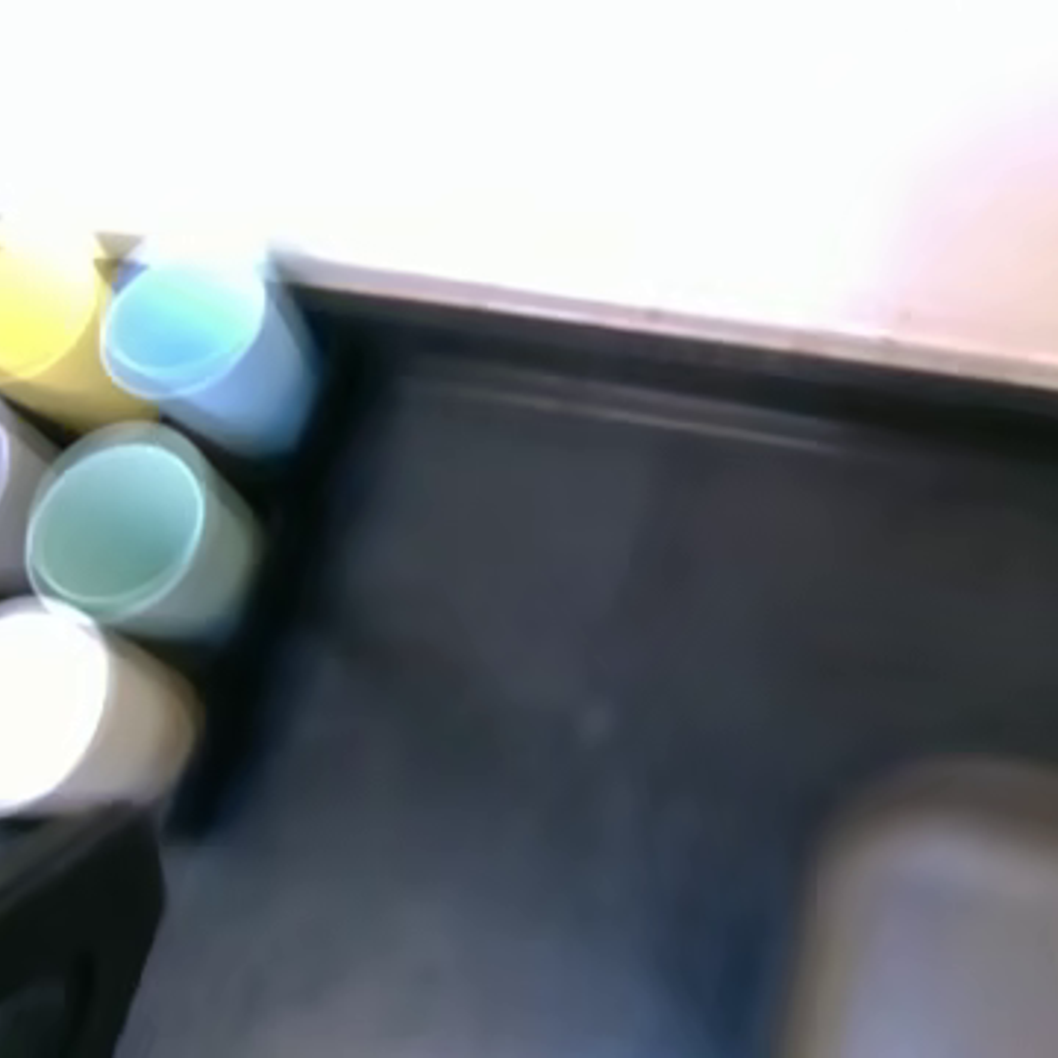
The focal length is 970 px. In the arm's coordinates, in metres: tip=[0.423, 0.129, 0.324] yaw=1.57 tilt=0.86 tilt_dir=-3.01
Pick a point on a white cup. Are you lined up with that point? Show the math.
White cup: at (57, 718)
Spot straight below the gripper: (736, 895)
Error right in the image ≈ -0.249 m
Error up in the image ≈ 0.055 m
Image right, in the arm's axes = (cos(yaw), sin(yaw)) = (cos(1.57), sin(1.57)) = (0.001, 1.000)
Image up, in the arm's axes = (-sin(yaw), cos(yaw)) = (-1.000, 0.001)
Move = error right * image right + error up * image up = -0.249 * (0.001, 1.000) + 0.055 * (-1.000, 0.001) = (-0.055, -0.249) m
Target = tip + move = (0.423, 0.129) + (-0.055, -0.249) = (0.368, -0.120) m
Distance to move = sqrt((-0.055)^2 + (-0.249)^2) = 0.255 m
Lined up (within 0.02 m)? 0.255 >= 0.02, so no
